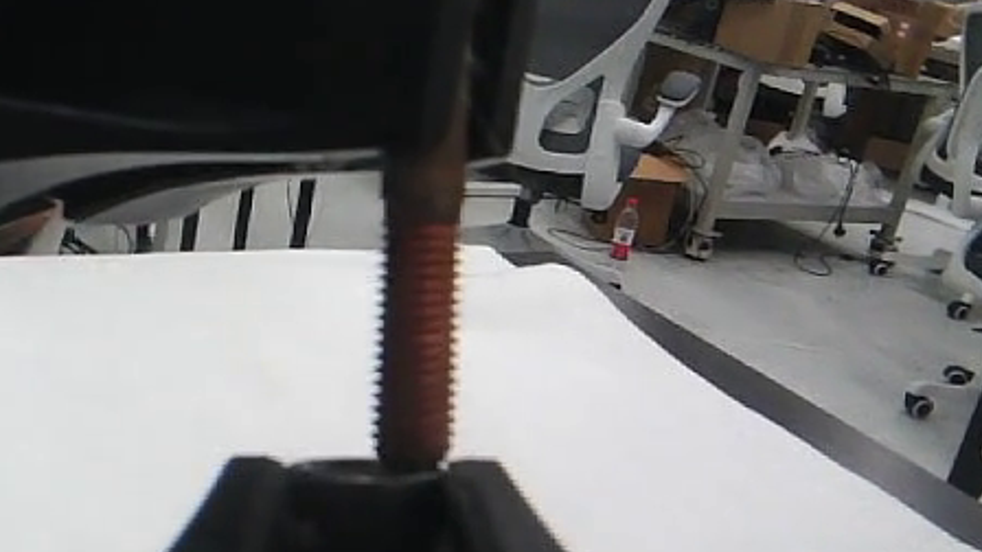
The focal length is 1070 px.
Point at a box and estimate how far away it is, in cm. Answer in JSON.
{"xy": [768, 29], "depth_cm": 346.1}
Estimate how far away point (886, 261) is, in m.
3.792
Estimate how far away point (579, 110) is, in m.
2.685
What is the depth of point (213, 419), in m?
0.539
